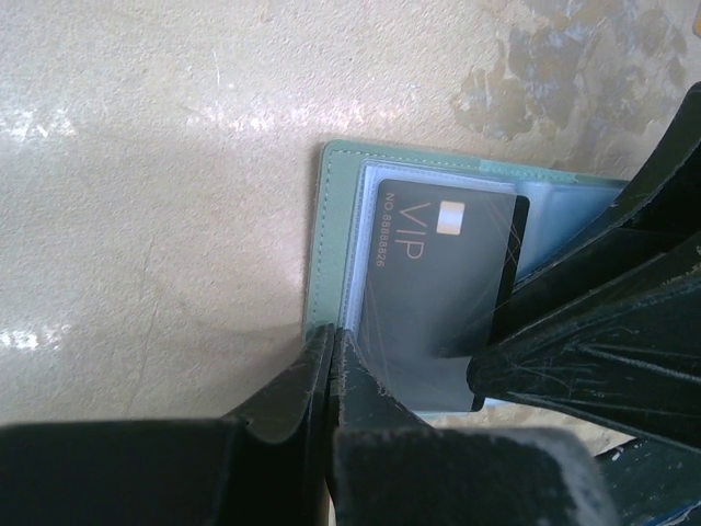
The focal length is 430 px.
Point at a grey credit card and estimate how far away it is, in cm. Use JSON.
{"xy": [446, 241], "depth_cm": 14.7}
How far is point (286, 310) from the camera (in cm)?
14.6
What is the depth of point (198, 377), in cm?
14.0
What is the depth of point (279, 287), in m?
0.14
